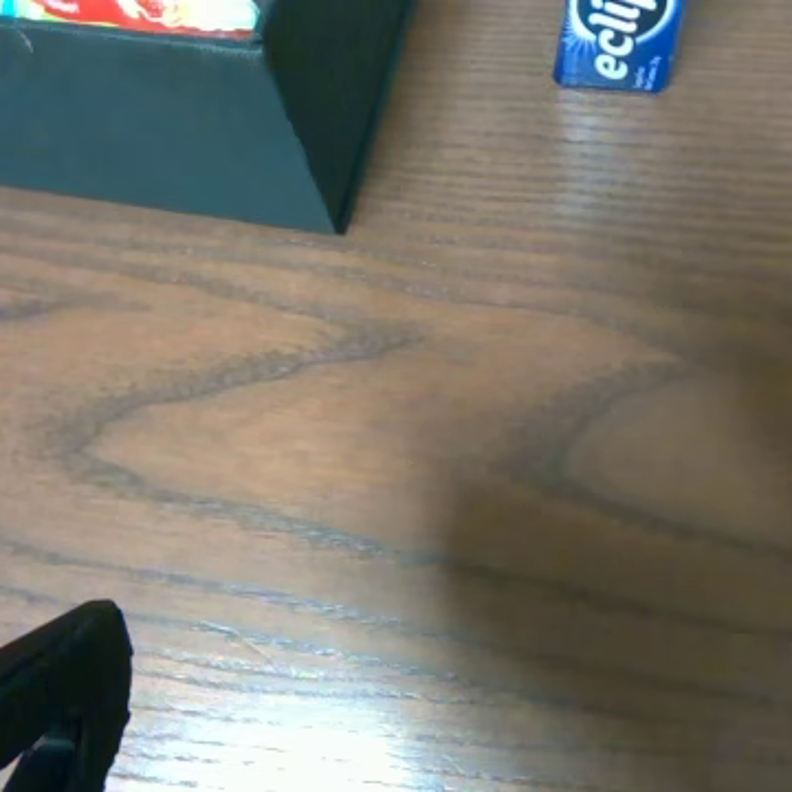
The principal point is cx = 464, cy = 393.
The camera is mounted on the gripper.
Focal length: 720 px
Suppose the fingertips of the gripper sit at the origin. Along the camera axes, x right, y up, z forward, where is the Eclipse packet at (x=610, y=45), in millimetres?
47, 146, 133
